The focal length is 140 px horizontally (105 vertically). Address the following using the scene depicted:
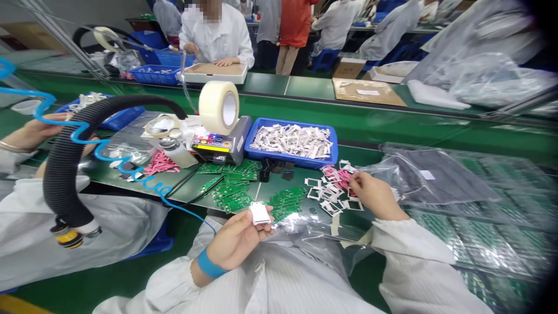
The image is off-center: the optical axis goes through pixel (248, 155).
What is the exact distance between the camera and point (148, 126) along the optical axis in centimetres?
37.4

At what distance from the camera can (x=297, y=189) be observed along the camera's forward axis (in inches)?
14.53

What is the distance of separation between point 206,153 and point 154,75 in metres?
0.80

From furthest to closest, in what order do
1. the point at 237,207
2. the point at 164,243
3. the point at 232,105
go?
the point at 164,243 → the point at 237,207 → the point at 232,105

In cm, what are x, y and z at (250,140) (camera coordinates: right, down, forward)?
(0.5, -5.8, 40.7)

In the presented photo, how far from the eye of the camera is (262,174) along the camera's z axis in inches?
14.83

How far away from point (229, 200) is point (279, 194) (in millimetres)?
132

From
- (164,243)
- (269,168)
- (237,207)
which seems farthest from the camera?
(164,243)

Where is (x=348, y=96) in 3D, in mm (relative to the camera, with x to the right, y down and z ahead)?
(504, -394, 690)

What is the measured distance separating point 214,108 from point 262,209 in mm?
244

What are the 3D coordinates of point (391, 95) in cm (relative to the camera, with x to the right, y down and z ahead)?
(73.7, -40.7, 69.8)

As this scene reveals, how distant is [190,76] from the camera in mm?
648

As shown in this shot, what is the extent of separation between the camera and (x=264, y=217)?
220 mm

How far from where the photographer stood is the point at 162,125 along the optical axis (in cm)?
37.0

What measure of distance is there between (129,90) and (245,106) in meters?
0.86

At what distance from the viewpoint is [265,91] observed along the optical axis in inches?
63.15

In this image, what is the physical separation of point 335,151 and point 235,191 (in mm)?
306

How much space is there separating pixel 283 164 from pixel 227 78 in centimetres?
63.2

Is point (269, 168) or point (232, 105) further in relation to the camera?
point (269, 168)

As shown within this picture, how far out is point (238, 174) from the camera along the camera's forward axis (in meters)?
0.38

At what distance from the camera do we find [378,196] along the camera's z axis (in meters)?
0.27
